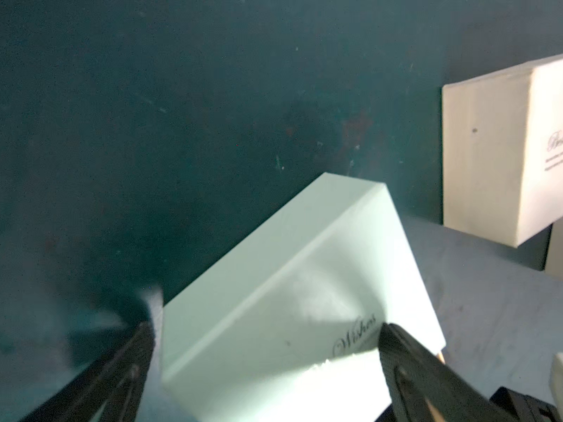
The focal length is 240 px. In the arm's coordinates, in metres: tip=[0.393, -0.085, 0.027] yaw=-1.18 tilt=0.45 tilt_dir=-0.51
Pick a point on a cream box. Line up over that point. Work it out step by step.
Cream box: pixel (488, 157)
Where the gripper would land: (267, 339)
Gap right in the image ≈ 0.116 m
Gap up in the image ≈ 0.067 m
Image right, in the arm's axes = (cos(yaw), sin(yaw)) = (cos(-1.18), sin(-1.18)) = (0.381, -0.925)
Image up, in the arm's axes = (-sin(yaw), cos(yaw)) = (0.925, 0.381)
Move = gap right × image right + gap up × image up = 0.116 × (0.381, -0.925) + 0.067 × (0.925, 0.381) = (0.106, -0.082) m
New position = tip + move = (0.393, -0.085) + (0.106, -0.082) = (0.499, -0.167) m
Length of the move = √(0.106² + (-0.082)²) = 0.134 m
Already lined up (within 0.02 m)? 0.134 ≥ 0.02, so no
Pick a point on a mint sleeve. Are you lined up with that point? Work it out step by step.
Mint sleeve: pixel (279, 292)
Where the gripper would land: (267, 339)
Gap right in the image ≈ -0.002 m
Gap up in the image ≈ 0.028 m
Image right, in the arm's axes = (cos(yaw), sin(yaw)) = (cos(-1.18), sin(-1.18)) = (0.381, -0.925)
Image up, in the arm's axes = (-sin(yaw), cos(yaw)) = (0.925, 0.381)
Move = gap right × image right + gap up × image up = -0.002 × (0.381, -0.925) + 0.028 × (0.925, 0.381) = (0.025, 0.013) m
New position = tip + move = (0.393, -0.085) + (0.025, 0.013) = (0.418, -0.072) m
Length of the move = √(0.025² + 0.013²) = 0.028 m
Lined up (within 0.02 m)? 0.028 ≥ 0.02, so no
